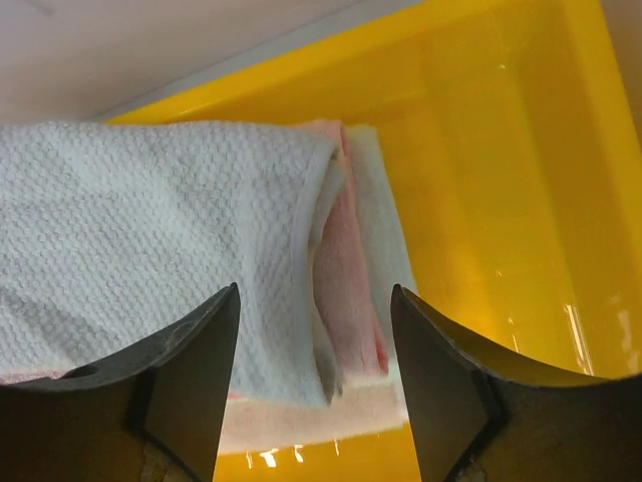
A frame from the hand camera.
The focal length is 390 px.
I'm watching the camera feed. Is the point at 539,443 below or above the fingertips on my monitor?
below
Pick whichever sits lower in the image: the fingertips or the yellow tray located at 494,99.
the fingertips
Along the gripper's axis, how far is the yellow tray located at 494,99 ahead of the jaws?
10.6 cm
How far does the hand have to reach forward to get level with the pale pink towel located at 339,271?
2.0 cm
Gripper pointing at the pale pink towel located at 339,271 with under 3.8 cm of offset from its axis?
yes
